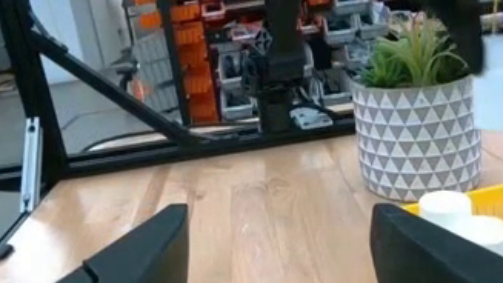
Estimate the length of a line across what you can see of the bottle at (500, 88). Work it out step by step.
Real size ≈ 7.6 cm
Opposite edges: (500, 34), (500, 129)
Size in the image = 129 - 34 = 95 px
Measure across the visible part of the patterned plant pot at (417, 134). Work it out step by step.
Real size ≈ 12.4 cm
Opposite edges: (358, 143), (480, 137)
Size in the image = sqrt((480 - 358)^2 + (143 - 137)^2) = 122 px
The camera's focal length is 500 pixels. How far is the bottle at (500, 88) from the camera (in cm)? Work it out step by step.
Depth = focal length * real size / size in the image = 500 * 7.6 / 95 = 40.0 cm
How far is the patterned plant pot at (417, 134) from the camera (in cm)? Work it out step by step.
Depth = focal length * real size / size in the image = 500 * 12.4 / 122 = 50.8 cm
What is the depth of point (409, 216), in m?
0.096
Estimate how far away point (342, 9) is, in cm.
213.7
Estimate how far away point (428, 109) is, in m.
0.492
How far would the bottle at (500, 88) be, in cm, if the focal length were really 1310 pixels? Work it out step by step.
Depth = focal length * real size / size in the image = 1310 * 7.6 / 95 = 104.8 cm
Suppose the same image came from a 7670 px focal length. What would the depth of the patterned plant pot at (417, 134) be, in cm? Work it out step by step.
Depth = focal length * real size / size in the image = 7670 * 12.4 / 122 = 779.6 cm
